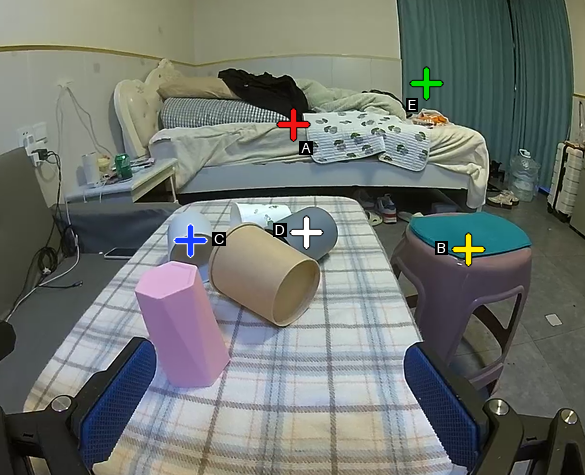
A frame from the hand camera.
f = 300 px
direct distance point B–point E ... 2.90 m.
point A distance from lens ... 1.51 m.
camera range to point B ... 0.51 m.
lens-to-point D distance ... 0.36 m.
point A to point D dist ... 1.29 m.
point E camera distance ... 2.63 m.
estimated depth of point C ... 0.37 m.
